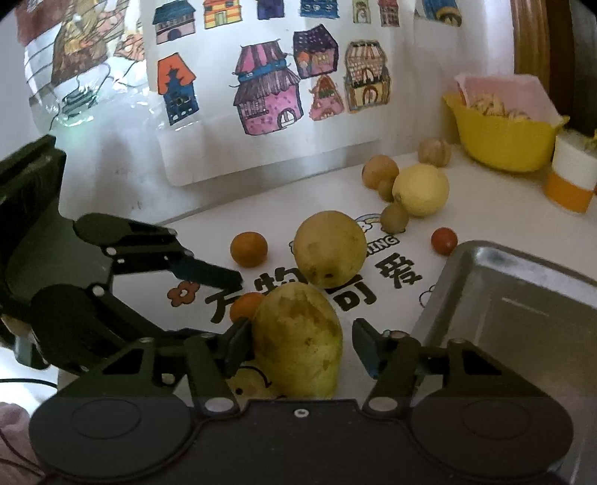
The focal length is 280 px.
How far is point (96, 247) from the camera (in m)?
0.148
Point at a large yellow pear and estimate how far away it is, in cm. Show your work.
Position in the image: (330, 243)
Edges: (306, 219), (352, 277)
Size in the image = sqrt((352 - 306)^2 + (277 - 219)^2) = 74 px
True size ≈ 5.4 cm
Depth = focal length * true size / size in the image = 280 * 5.4 / 74 = 20.4 cm
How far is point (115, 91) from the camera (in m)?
0.211
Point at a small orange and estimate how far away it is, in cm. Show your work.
Position in the image: (247, 246)
Edges: (230, 249), (267, 249)
Size in the image = 267 - 230 = 37 px
True size ≈ 3.3 cm
Depth = focal length * true size / size in the image = 280 * 3.3 / 37 = 25.0 cm
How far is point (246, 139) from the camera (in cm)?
30.0
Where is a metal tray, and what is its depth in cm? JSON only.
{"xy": [525, 309], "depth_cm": 16.5}
